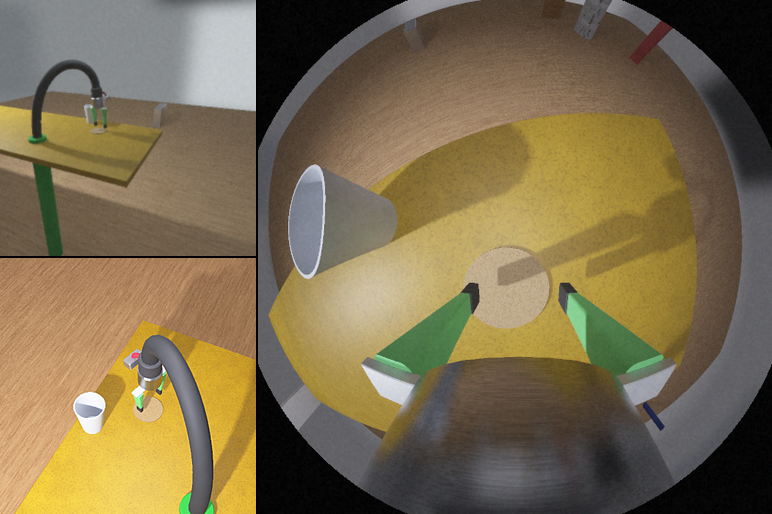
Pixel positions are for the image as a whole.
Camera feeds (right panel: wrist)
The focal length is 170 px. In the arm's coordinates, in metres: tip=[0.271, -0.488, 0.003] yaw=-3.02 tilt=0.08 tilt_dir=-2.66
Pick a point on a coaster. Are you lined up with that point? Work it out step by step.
Coaster: pixel (509, 287)
Spot straight below the gripper: (517, 285)
Offset right in the image ≈ -0.008 m
Offset up in the image ≈ -0.003 m
Image right, in the arm's axes = (cos(yaw), sin(yaw)) = (cos(-3.02), sin(-3.02)) = (-0.993, -0.121)
Image up, in the arm's axes = (-sin(yaw), cos(yaw)) = (0.121, -0.993)
Move = offset right * image right + offset up * image up = -0.008 * (-0.993, -0.121) + (-0.003) * (0.121, -0.993) = (0.008, 0.004) m
Target = tip + move = (0.271, -0.488) + (0.008, 0.004) = (0.279, -0.484) m
Distance to move = sqrt(0.008^2 + 0.004^2) = 0.009 m
Lined up (within 0.02 m)? 0.009 < 0.02, so yes
